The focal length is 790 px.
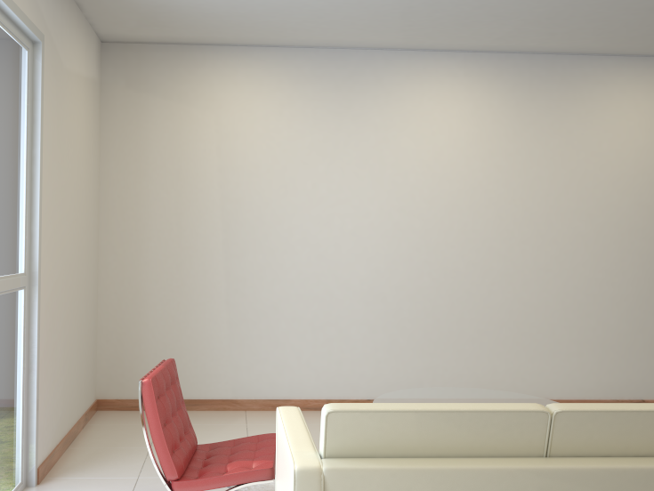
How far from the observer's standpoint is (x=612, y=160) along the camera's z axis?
724cm

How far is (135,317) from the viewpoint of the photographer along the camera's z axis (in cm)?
674

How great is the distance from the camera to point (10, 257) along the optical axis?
422 cm

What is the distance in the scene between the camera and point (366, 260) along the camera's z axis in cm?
697

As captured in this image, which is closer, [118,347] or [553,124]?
[118,347]

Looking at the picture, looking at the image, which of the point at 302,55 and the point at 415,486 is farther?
the point at 302,55

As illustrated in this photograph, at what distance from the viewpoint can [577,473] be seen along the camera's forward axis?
107 inches

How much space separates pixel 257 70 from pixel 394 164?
1.46 metres

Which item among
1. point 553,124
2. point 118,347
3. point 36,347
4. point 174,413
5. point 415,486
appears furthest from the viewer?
point 553,124

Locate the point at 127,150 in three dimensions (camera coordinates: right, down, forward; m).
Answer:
(-1.73, -0.82, 6.72)

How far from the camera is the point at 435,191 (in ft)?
23.1

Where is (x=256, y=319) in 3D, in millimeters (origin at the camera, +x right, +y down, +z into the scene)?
(-615, 648, 6864)

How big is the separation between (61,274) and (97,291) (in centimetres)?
146

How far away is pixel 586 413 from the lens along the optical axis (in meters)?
2.77

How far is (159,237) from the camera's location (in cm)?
676

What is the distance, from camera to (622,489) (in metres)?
2.74

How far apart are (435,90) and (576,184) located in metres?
1.52

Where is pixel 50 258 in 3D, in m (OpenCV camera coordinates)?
(-1.75, 0.08, 4.89)

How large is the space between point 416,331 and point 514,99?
2246 millimetres

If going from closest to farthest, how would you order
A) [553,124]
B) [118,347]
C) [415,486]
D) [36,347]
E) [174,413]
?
[415,486] < [174,413] < [36,347] < [118,347] < [553,124]

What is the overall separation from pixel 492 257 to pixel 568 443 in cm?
440

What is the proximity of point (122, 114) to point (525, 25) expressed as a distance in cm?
340
